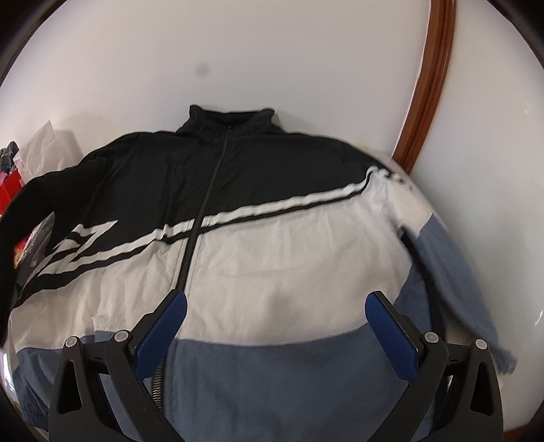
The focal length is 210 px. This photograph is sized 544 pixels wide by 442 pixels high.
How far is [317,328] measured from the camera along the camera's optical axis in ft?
0.613

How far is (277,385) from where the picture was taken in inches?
5.57

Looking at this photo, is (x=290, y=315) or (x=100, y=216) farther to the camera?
(x=100, y=216)

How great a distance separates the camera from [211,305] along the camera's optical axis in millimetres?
191

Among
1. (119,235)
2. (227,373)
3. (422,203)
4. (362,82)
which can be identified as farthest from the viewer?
(362,82)

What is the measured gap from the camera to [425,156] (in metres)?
0.447

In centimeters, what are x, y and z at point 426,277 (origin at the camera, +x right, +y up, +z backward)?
(19.1, -5.8, -21.1)

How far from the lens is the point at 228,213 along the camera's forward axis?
287mm

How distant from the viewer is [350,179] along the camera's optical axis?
36.3 centimetres

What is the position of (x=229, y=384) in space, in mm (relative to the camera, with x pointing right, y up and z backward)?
(-38, -125, -135)

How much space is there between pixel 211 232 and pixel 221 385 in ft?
0.603

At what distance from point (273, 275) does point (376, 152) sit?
535 millimetres

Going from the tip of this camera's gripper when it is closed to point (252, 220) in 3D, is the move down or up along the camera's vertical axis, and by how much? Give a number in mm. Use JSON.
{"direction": "up", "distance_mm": 52}

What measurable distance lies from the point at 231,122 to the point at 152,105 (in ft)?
0.746

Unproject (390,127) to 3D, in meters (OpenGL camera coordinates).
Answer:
(0.356, 0.324, -0.524)

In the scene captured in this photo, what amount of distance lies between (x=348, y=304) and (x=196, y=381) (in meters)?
0.171

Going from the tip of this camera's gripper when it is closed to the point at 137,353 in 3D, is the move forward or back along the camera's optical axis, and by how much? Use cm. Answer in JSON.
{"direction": "back", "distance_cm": 7.5}

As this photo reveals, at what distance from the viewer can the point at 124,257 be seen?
20.8 cm

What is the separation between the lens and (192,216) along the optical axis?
0.273 meters

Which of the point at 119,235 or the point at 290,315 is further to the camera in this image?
the point at 119,235

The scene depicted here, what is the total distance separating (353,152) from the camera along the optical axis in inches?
17.15

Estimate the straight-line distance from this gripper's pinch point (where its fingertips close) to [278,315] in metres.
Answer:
0.079

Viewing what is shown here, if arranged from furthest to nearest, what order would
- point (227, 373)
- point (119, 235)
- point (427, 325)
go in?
point (119, 235) > point (427, 325) > point (227, 373)

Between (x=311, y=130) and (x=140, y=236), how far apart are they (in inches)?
19.69

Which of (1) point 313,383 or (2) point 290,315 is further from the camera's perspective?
(2) point 290,315

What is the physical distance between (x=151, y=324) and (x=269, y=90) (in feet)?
1.763

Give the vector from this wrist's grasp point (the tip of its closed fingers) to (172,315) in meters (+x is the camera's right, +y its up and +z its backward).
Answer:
(-0.051, -0.004, 0.043)
